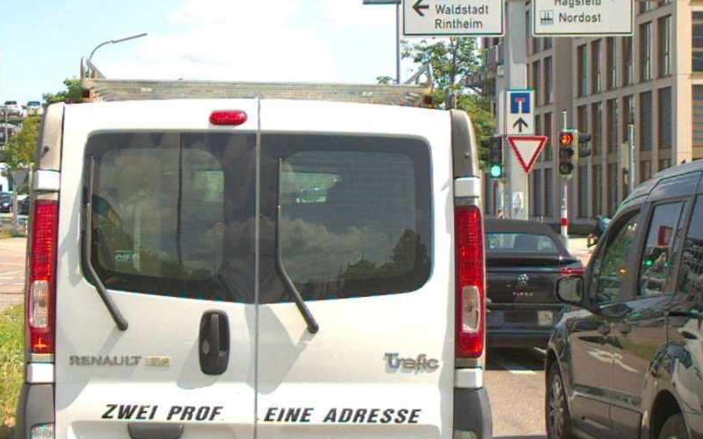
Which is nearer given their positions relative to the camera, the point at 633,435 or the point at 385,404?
the point at 385,404

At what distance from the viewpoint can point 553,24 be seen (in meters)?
28.9

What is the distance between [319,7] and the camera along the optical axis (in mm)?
28624

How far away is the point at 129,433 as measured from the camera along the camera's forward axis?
17.0 ft

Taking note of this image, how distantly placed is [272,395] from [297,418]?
0.13 m

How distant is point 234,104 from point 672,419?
255 centimetres

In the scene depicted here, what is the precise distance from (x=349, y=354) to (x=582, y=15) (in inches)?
968

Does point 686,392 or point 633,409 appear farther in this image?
point 633,409

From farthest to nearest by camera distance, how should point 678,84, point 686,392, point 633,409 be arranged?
point 678,84
point 633,409
point 686,392

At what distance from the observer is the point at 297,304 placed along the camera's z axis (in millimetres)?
5185

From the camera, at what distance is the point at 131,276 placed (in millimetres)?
5233

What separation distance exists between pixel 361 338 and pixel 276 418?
0.43m

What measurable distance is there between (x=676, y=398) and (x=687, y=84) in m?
67.0

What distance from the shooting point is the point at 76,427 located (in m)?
5.17

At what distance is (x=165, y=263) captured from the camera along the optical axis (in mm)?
5776

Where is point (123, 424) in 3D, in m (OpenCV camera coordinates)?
(-0.85, 0.73, 5.18)

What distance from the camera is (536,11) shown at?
94.7ft

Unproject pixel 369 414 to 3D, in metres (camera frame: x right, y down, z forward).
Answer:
(0.07, 0.69, 5.22)

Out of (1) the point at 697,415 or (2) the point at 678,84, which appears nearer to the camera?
(1) the point at 697,415

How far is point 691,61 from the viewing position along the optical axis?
7180 cm

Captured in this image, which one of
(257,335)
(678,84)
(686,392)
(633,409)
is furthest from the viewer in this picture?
(678,84)

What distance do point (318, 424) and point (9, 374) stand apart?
19.5ft

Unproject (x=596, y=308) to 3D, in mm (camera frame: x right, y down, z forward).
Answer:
(1494, 519, 8697)
